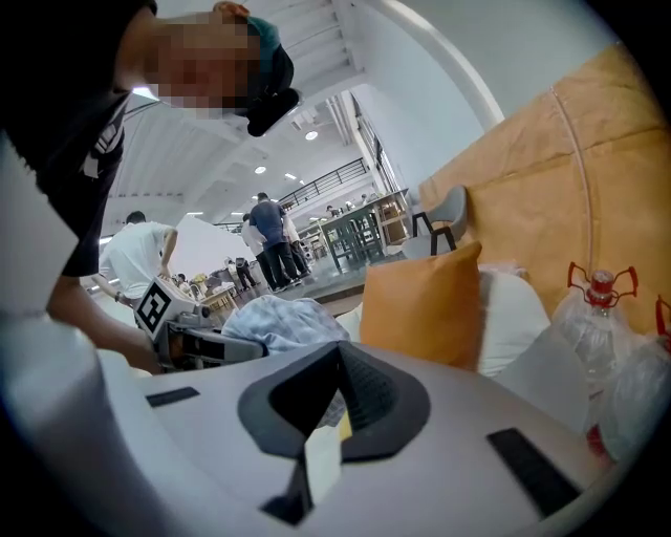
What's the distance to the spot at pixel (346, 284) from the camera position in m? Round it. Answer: Close to 1.8 m.
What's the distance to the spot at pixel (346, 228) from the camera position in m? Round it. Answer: Close to 2.2 m.
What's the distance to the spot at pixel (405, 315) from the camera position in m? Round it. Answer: Close to 0.4 m.
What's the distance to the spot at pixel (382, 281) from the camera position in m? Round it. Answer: Close to 0.5 m.
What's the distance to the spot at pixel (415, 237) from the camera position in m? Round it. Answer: Close to 1.3 m.
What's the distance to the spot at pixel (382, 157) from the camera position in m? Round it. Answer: Close to 3.6 m.
